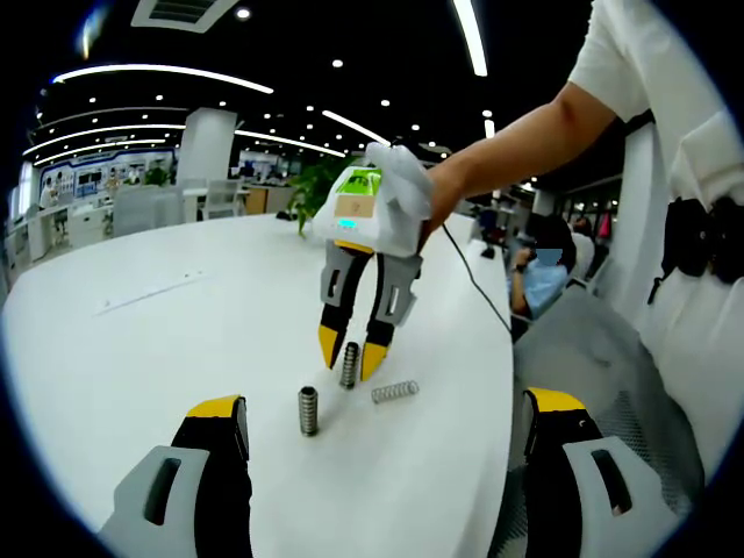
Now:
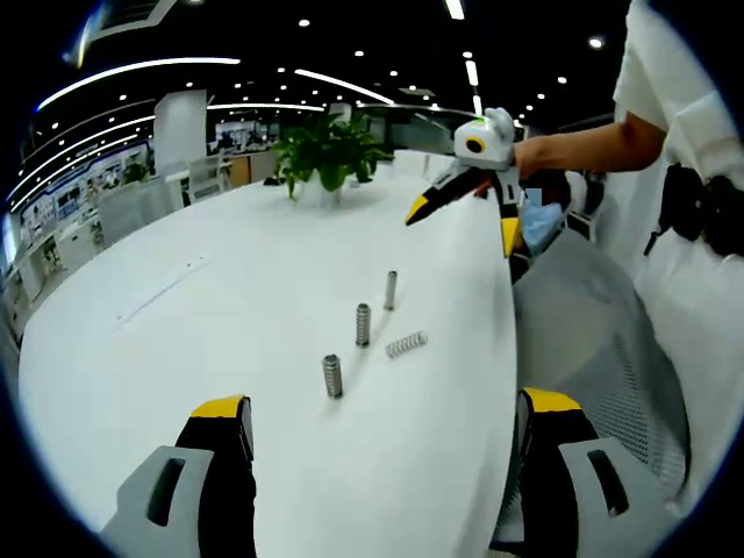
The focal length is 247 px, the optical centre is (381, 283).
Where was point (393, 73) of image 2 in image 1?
[415, 127]
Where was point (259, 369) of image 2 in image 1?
[234, 390]
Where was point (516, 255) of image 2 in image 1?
[517, 316]
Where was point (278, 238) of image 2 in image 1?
[280, 269]
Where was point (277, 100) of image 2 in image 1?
[302, 139]
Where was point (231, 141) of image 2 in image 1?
[253, 171]
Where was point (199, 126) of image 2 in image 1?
[225, 148]
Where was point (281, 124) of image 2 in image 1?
[303, 164]
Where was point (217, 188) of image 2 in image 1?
[231, 213]
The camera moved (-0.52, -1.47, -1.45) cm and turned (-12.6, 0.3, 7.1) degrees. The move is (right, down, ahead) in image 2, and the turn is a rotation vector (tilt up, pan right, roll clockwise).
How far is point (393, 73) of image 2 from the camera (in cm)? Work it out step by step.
Match in image 1: (415, 127)
Lens distortion: too large to triangulate
Estimated depth ≈ 387.0 cm
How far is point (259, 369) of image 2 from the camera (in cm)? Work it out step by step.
Match in image 1: (234, 390)
Lens distortion: too large to triangulate
Estimated depth ≈ 24.5 cm
